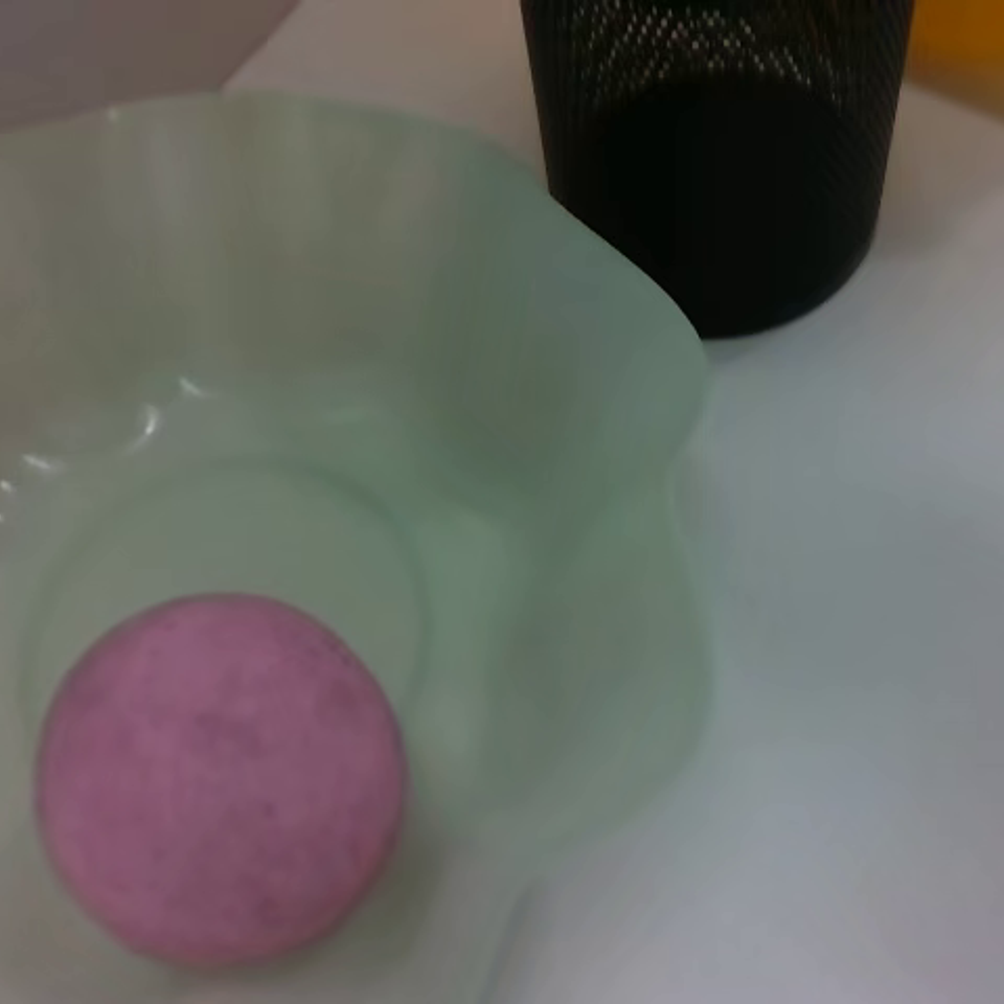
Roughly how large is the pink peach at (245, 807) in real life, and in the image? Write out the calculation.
True size: about 6.4 cm
Endpoints: (89, 651), (348, 909)
Size in the image = sqrt((348 - 89)^2 + (909 - 651)^2) = 366 px
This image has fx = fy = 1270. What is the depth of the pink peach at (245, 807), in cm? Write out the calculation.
Depth = focal length * true size / size in the image = 1270 * 6.4 / 366 = 22.2 cm
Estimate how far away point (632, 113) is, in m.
0.252
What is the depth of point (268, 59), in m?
0.366
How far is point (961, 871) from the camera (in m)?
0.239
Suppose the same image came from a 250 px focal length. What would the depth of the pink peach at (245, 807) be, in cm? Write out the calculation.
Depth = focal length * true size / size in the image = 250 * 6.4 / 366 = 4.4 cm
